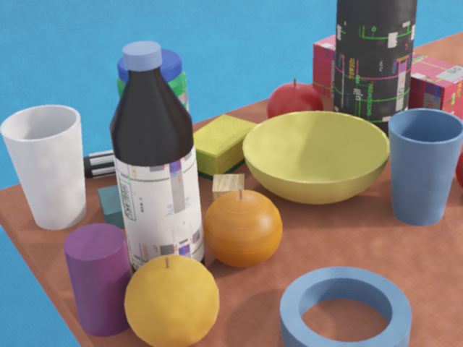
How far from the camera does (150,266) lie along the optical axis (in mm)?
554

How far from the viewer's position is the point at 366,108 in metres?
0.795

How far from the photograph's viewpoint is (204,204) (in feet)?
2.455

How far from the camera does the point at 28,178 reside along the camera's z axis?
26.95 inches

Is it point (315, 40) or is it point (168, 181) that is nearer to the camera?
point (168, 181)

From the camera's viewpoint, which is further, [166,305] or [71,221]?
[71,221]

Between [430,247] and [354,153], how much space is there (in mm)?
163

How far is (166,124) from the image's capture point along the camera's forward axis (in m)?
0.555

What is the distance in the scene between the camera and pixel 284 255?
66.7 centimetres

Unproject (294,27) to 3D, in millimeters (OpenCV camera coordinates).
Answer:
(271, -632, 3015)

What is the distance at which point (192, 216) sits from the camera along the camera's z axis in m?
0.608

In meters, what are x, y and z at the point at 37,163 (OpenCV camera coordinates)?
(-0.186, -0.009, 0.670)

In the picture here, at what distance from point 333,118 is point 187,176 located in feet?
0.904

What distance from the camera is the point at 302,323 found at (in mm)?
554

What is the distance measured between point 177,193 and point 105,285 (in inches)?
3.77

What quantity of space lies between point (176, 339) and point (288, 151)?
1.074 feet

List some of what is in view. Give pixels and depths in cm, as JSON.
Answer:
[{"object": "bowl", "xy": [316, 155], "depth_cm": 80.6}]

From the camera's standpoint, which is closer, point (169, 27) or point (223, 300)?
point (223, 300)
